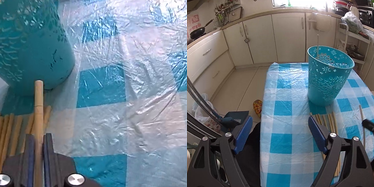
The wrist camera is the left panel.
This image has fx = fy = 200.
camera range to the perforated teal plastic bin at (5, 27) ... 7 inches
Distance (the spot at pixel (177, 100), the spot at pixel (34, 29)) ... 6 inches
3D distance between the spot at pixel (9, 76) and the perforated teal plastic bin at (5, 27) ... 3 inches
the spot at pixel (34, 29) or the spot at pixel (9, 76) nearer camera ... The spot at pixel (34, 29)
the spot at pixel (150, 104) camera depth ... 8 inches
